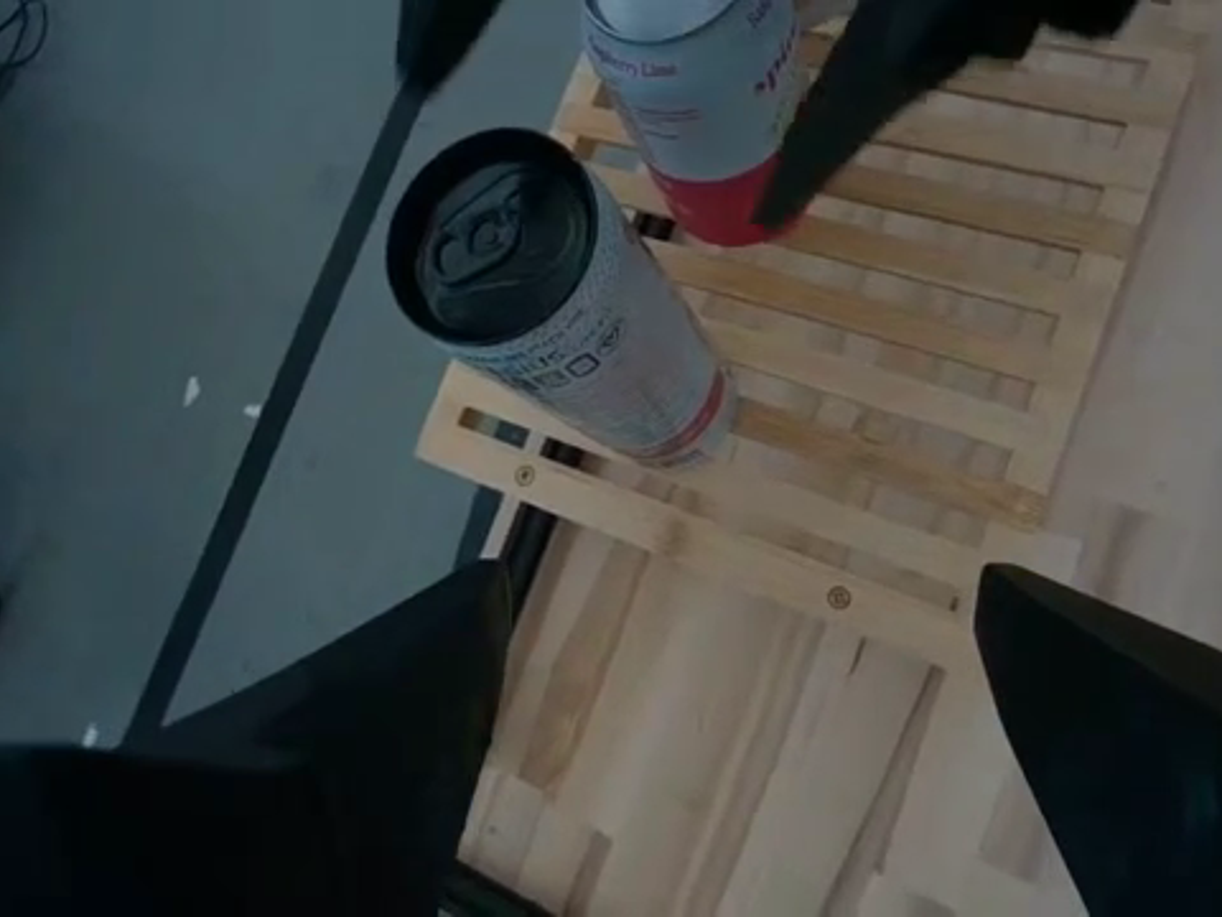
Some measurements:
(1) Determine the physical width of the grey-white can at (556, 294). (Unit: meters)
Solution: About 0.05 meters, judging by the image.
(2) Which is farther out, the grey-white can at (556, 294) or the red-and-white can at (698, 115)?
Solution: The red-and-white can lies farther out.
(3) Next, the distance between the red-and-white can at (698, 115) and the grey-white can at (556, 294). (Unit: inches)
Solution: It's about 4 inches.
